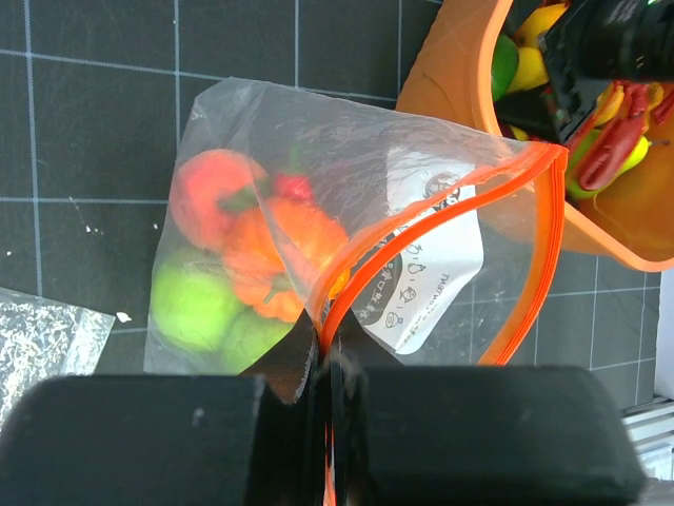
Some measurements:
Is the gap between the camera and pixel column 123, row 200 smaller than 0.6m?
yes
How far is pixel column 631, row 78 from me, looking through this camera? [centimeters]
Close to 28.3cm.
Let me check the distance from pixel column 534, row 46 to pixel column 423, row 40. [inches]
Estimated: 4.5in.
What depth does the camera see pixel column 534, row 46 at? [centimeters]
Roughly 36.2cm.
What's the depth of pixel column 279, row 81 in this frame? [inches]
It's roughly 14.8in from the lens.
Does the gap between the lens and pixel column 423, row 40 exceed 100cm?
no
